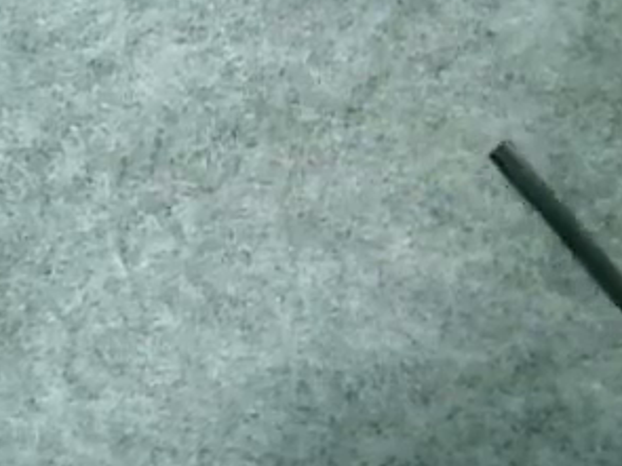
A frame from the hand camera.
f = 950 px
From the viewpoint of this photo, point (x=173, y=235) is 18.0 cm away.
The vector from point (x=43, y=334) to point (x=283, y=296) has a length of 4.5 cm.
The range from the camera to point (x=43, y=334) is 17.4 cm.
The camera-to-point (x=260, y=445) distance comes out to 16.5 cm.
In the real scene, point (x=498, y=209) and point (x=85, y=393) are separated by 8.3 cm, point to point.
